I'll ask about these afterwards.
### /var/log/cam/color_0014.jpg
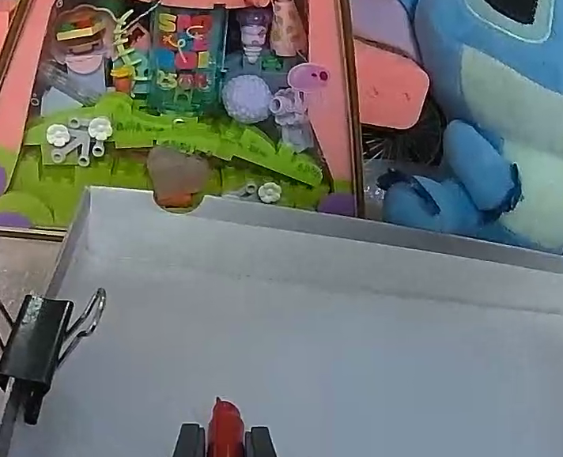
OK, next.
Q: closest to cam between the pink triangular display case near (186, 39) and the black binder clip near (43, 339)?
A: The black binder clip.
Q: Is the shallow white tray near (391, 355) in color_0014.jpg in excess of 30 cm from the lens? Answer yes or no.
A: No.
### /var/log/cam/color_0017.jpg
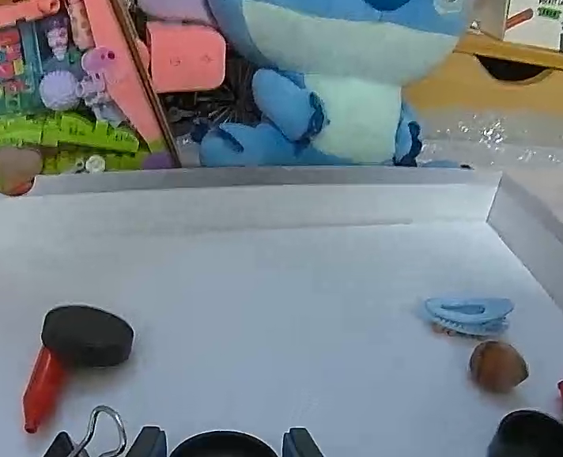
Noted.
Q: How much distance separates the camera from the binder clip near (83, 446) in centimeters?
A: 16.8 cm.
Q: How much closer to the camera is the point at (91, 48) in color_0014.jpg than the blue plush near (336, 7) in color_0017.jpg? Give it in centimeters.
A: 4.2 cm.
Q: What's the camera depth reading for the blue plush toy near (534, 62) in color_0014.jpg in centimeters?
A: 23.3 cm.
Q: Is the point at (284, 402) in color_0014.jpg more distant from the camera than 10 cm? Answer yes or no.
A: Yes.
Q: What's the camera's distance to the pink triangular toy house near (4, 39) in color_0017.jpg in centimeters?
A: 25.3 cm.
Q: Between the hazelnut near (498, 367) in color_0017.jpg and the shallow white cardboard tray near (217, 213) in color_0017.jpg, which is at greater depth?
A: The shallow white cardboard tray.
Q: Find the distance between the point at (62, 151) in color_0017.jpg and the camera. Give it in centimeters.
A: 27.8 cm.
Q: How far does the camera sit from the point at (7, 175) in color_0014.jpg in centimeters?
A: 23.3 cm.
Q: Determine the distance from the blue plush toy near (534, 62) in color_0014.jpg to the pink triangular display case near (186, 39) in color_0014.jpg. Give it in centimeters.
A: 14.7 cm.
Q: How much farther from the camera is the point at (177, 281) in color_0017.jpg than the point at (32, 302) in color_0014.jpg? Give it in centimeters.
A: 8.9 cm.
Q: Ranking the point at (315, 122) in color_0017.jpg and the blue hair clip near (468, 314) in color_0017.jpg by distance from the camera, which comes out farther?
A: The point at (315, 122) in color_0017.jpg.
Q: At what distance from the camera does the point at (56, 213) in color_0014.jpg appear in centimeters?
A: 24.3 cm.
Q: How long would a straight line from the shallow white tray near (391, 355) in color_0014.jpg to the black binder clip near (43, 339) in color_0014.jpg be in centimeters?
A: 13.3 cm.
